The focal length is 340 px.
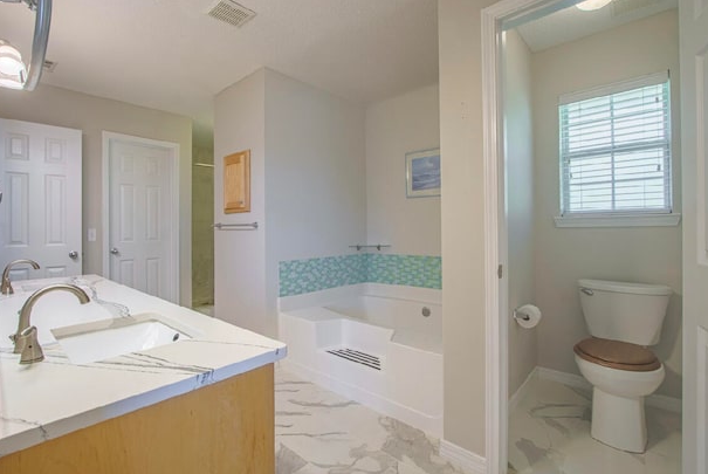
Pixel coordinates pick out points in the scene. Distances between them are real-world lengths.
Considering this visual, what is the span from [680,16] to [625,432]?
5.61ft

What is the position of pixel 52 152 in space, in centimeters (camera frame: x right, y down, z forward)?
(-251, -70, 280)

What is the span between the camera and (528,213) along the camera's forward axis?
7.60ft

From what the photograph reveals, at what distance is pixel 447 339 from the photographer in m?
1.55

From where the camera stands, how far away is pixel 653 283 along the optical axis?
204 cm

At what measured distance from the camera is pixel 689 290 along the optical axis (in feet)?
3.38

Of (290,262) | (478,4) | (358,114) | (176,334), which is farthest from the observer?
(358,114)

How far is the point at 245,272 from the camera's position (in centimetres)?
278

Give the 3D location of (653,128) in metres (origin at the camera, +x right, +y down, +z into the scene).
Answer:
(1.77, -0.64, 2.05)

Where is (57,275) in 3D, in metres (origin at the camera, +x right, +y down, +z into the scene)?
(-2.51, 0.33, 2.84)

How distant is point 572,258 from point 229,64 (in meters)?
2.81

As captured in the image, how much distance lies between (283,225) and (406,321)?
1364mm

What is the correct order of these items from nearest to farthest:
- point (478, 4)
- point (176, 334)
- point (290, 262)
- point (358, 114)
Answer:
point (176, 334), point (478, 4), point (290, 262), point (358, 114)

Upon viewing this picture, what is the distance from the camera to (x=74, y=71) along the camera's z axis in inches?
105

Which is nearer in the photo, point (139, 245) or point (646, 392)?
point (646, 392)

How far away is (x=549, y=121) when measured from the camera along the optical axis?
241cm

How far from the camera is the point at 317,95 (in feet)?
9.79

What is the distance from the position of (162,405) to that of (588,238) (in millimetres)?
2520

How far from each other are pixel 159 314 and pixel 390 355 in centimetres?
125

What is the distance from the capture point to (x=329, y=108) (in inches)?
121

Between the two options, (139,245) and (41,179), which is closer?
(41,179)

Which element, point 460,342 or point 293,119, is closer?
point 460,342

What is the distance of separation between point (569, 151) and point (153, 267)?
12.8 ft
